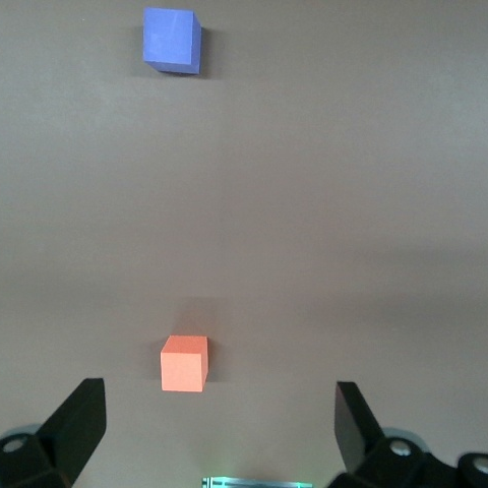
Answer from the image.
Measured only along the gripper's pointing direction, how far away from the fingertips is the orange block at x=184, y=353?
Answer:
16 inches
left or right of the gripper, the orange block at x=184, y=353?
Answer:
left
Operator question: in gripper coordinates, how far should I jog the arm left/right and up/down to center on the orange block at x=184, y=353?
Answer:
left: 3 inches, down: 6 inches
